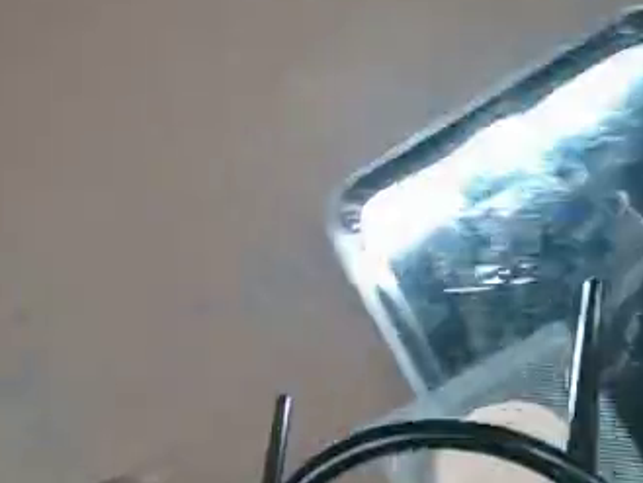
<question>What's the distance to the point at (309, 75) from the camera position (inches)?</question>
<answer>17.5</answer>
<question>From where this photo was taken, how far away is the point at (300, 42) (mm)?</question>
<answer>446</answer>
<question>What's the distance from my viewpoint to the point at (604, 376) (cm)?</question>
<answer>39.8</answer>
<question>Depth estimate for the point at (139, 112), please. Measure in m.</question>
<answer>0.481</answer>
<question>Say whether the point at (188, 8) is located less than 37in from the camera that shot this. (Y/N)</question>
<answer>Y</answer>
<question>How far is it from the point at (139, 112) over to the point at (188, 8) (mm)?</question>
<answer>69</answer>
